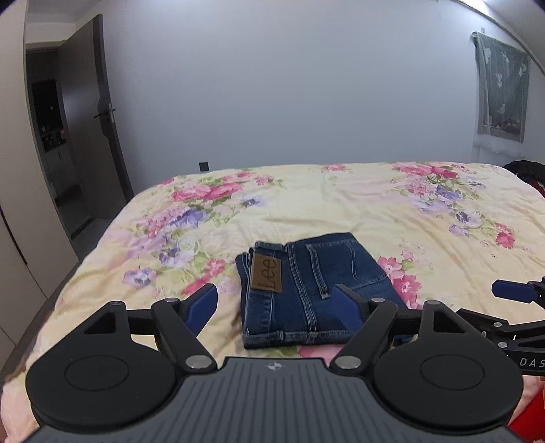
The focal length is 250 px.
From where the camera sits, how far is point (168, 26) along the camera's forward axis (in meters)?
1.46

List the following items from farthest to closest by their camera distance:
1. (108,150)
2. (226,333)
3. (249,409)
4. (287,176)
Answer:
(108,150)
(287,176)
(226,333)
(249,409)

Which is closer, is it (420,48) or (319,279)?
(319,279)

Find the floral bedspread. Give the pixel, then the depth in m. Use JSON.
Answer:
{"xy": [341, 204], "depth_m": 0.695}

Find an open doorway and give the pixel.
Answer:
(58, 147)

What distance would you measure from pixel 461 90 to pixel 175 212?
2.40 m

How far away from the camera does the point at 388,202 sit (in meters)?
0.68

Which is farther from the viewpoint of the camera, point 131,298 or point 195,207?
point 195,207

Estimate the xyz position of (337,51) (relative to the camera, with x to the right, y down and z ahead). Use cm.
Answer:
(47.5, -131.1, 153.0)

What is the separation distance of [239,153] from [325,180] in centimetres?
132.6

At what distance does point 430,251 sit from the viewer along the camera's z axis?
507mm

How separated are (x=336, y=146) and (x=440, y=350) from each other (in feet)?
6.57

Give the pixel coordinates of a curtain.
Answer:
(501,89)

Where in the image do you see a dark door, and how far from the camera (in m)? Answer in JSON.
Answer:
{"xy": [109, 112], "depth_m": 1.612}

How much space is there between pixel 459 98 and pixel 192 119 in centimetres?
234.0

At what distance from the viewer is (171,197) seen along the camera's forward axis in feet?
2.71

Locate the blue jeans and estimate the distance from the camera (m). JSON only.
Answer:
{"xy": [307, 290], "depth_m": 0.411}

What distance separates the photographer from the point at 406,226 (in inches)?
23.21

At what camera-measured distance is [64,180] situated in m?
3.09

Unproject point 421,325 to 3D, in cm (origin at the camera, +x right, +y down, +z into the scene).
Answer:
(5.1, 3.4, 7.3)

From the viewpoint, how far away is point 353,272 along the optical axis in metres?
0.44

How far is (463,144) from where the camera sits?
178.5 cm
